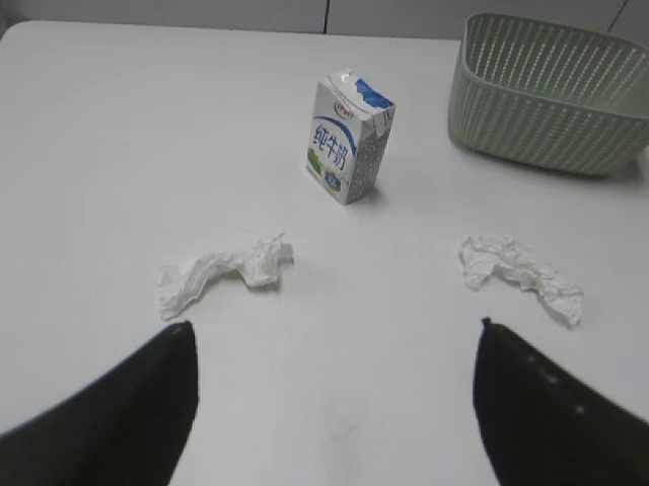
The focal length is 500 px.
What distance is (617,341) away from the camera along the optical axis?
15.60 inches

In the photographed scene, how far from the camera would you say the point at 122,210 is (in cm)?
43.3

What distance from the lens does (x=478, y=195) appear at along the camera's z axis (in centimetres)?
48.7

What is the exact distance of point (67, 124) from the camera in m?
0.496

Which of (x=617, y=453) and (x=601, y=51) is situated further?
(x=601, y=51)

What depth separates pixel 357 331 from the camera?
379 millimetres

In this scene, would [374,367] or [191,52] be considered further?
[191,52]

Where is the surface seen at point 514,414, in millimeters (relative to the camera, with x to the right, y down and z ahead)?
(37, 37, 98)

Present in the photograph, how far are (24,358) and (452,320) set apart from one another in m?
0.309

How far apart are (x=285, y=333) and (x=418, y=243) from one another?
0.146 m

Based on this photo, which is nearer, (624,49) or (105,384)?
(105,384)

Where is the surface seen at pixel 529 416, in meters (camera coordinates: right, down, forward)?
(0.037, 0.035, 0.091)

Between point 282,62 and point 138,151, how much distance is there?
218 mm

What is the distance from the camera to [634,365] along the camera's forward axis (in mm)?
384

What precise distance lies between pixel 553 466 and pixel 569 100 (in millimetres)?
611

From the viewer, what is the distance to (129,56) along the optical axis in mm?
582

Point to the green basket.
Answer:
(553, 96)

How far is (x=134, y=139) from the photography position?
491 mm

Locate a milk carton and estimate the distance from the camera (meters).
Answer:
(347, 137), 0.412 meters
